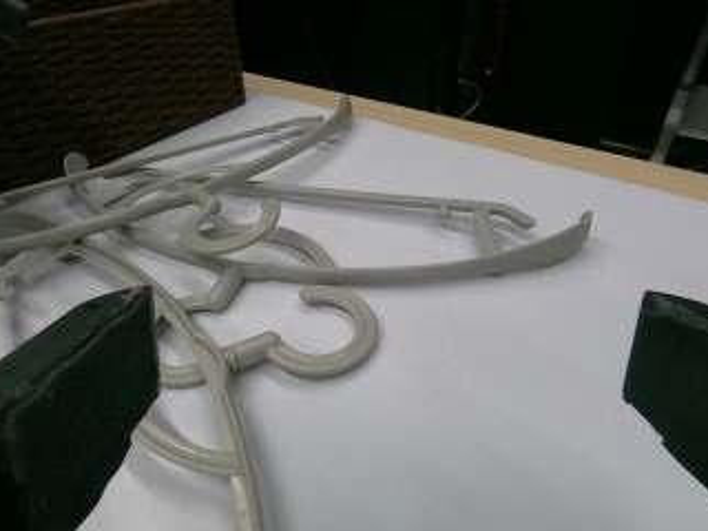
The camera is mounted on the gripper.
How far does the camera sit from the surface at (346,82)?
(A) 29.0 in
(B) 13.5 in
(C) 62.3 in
C
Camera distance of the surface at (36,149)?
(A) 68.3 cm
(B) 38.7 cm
B
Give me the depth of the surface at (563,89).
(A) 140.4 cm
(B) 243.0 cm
A
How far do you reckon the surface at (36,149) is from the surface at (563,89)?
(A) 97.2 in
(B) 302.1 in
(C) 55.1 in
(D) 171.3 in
C
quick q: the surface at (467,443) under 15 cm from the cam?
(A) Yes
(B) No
B
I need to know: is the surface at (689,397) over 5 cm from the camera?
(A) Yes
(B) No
A
